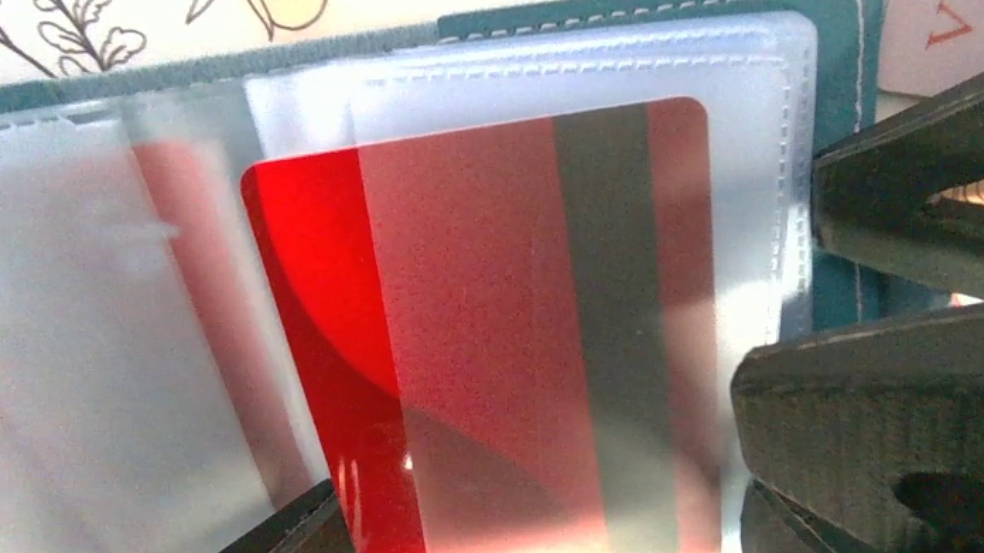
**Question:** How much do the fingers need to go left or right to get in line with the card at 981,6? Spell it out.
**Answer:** Right: six centimetres

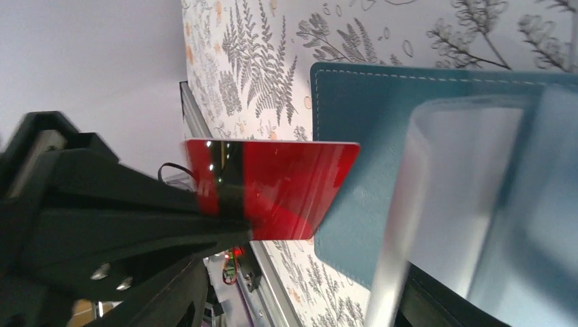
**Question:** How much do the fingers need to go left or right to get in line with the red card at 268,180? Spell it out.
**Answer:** Left: one centimetre

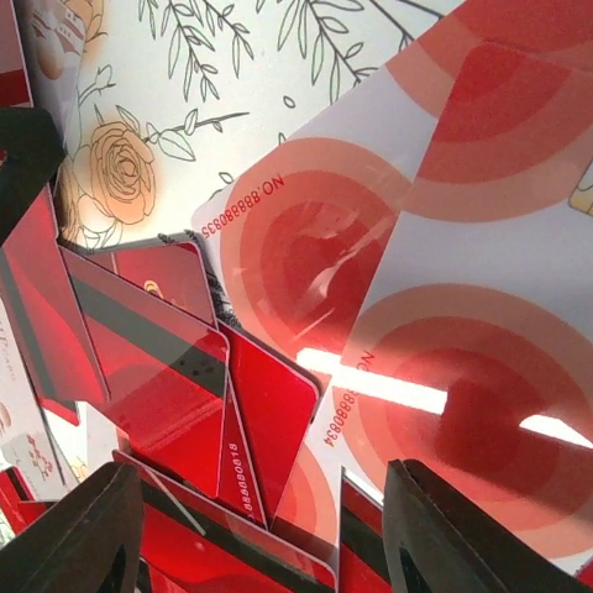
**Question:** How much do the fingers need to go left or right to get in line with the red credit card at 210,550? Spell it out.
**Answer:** Left: two centimetres

